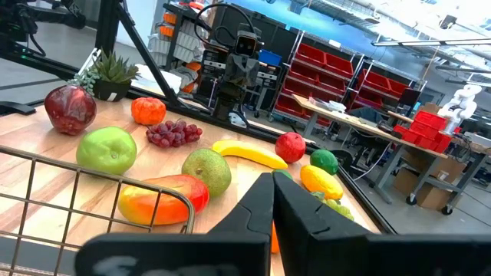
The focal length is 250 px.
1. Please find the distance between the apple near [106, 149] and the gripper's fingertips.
30.2 cm
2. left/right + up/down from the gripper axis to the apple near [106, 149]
20.1 cm left / 7.5 cm down
